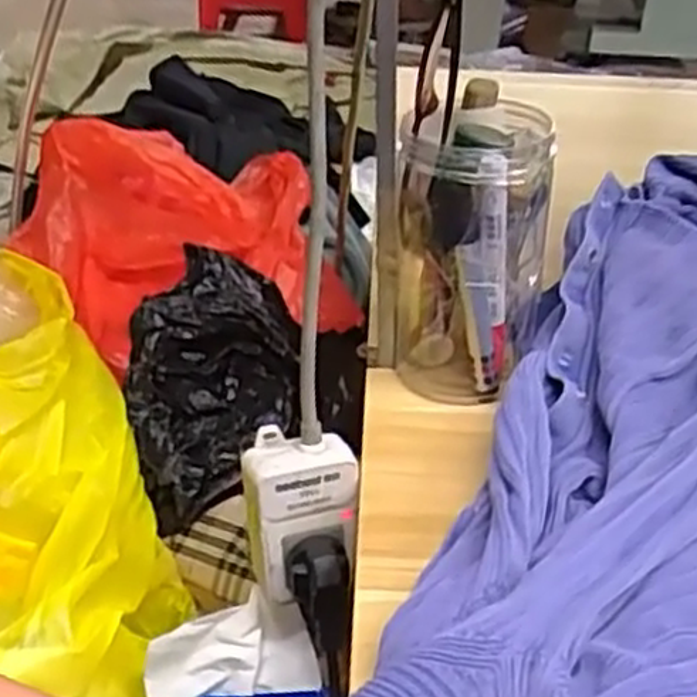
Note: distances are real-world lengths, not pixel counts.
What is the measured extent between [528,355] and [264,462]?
6.63 inches

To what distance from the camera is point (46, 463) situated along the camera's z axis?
0.601 meters

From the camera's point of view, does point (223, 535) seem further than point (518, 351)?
Yes

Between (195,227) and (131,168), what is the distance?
0.076 metres

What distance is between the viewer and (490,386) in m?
0.574

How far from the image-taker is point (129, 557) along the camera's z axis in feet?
2.020

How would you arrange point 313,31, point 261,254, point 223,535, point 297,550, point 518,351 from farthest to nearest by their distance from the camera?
point 261,254 → point 223,535 → point 518,351 → point 297,550 → point 313,31

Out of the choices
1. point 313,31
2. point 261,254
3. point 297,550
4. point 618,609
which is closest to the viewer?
point 618,609

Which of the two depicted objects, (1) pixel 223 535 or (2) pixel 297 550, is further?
(1) pixel 223 535

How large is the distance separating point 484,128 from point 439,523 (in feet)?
0.713

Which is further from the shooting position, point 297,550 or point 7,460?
point 7,460

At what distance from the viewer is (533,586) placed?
1.319 feet

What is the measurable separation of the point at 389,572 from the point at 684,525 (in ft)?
0.465

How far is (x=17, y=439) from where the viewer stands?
59.7 centimetres

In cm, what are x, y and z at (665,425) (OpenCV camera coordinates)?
(17.4, 4.3, 53.2)

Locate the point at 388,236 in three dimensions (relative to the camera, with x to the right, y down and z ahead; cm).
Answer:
(2.3, -6.1, 56.4)

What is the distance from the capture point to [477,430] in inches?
22.09

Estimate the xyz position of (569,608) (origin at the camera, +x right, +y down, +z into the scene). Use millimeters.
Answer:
(91, 106, 388)

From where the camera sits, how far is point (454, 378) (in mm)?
602

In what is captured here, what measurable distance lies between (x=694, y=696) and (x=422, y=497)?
0.610 feet

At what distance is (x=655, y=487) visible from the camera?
45.7cm

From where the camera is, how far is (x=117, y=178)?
0.828 metres

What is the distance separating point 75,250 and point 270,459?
0.349 meters
